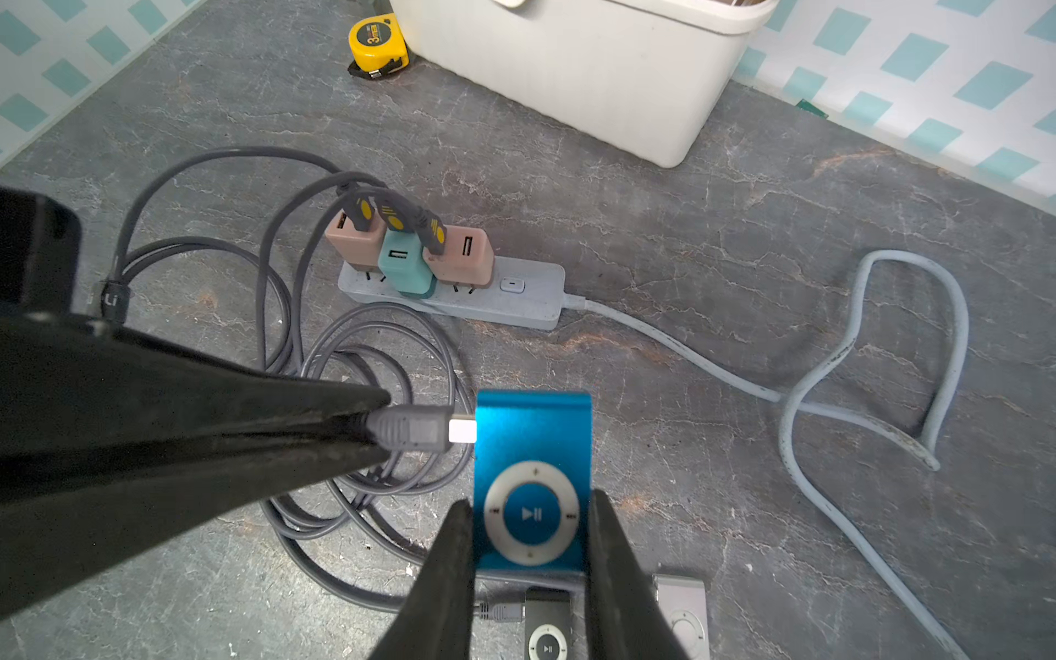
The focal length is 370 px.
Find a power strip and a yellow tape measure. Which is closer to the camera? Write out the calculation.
Power strip: pixel (522, 298), depth ~ 27.4 cm
Yellow tape measure: pixel (375, 37), depth ~ 37.6 cm
Depths: 27.4 < 37.6
Closer: power strip
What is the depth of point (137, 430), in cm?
6.3
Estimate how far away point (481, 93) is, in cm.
37.8
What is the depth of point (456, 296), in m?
0.278
